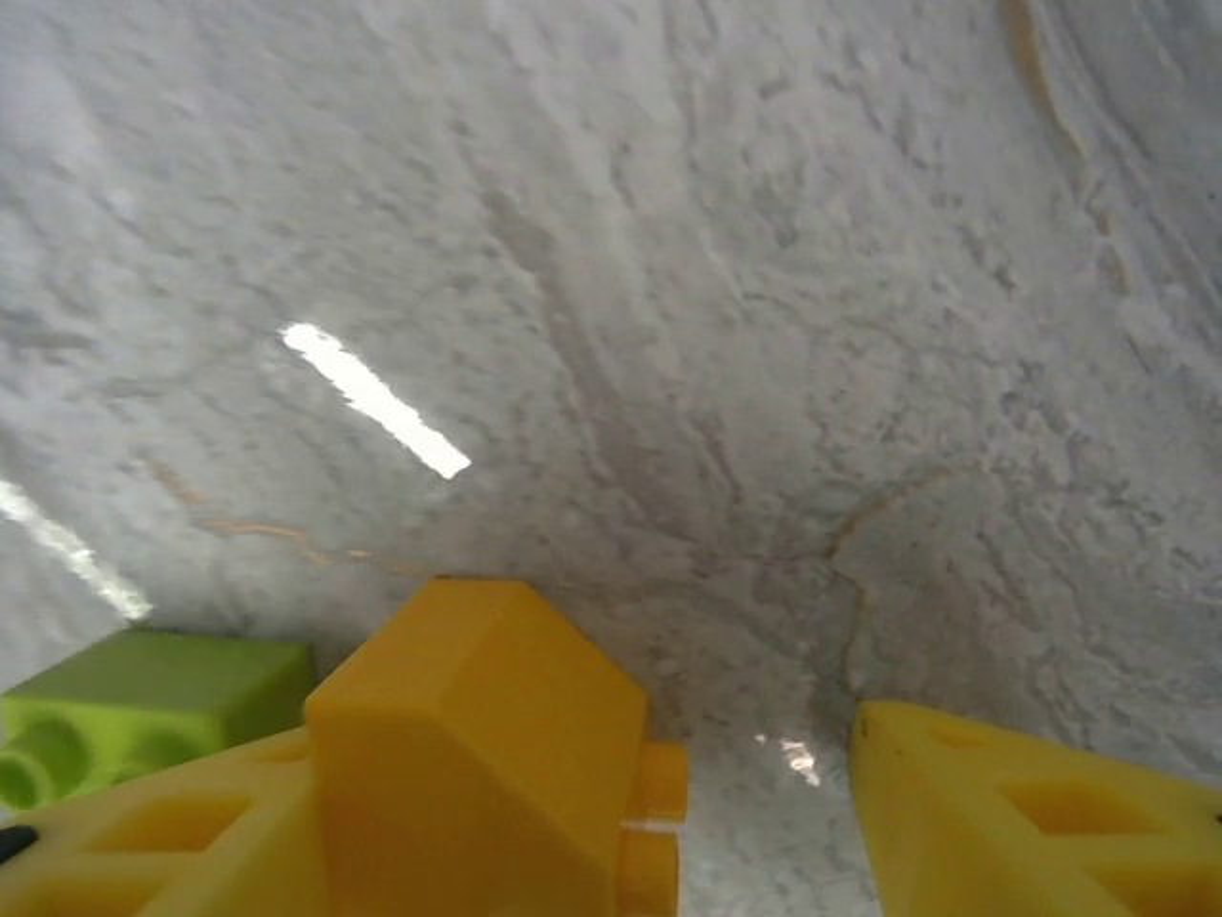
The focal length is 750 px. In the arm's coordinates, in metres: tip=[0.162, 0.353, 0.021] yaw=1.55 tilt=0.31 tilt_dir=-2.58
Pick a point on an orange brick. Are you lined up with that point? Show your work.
Orange brick: pixel (478, 736)
Spot straight below the gripper: (622, 741)
Error right in the picture ≈ -0.010 m
Error up in the picture ≈ 0.013 m
Picture right, in the arm's axes = (cos(yaw), sin(yaw)) = (cos(1.55), sin(1.55)) = (0.021, 1.000)
Picture up, in the arm's axes = (-sin(yaw), cos(yaw)) = (-1.000, 0.021)
Move = error right · picture right + error up · picture up = -0.010 · (0.021, 1.000) + 0.013 · (-1.000, 0.021) = (-0.013, -0.010) m
Goal = tip + move = (0.162, 0.353) + (-0.013, -0.010) = (0.149, 0.343) m
Distance to move = √((-0.013)² + (-0.010)²) = 0.016 m
Lined up (within 0.02 m)? 0.016 < 0.02, so yes
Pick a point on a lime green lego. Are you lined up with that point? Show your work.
Lime green lego: pixel (138, 703)
Spot straight below the gripper: (622, 741)
Error right in the picture ≈ -0.058 m
Error up in the picture ≈ 0.007 m
Picture right, in the arm's axes = (cos(yaw), sin(yaw)) = (cos(1.55), sin(1.55)) = (0.021, 1.000)
Picture up, in the arm's axes = (-sin(yaw), cos(yaw)) = (-1.000, 0.021)
Move = error right · picture right + error up · picture up = -0.058 · (0.021, 1.000) + 0.007 · (-1.000, 0.021) = (-0.008, -0.058) m
Goal = tip + move = (0.162, 0.353) + (-0.008, -0.058) = (0.154, 0.295) m
Distance to move = √((-0.008)² + (-0.058)²) = 0.059 m
Lined up (within 0.02 m)? 0.059 ≥ 0.02, so no
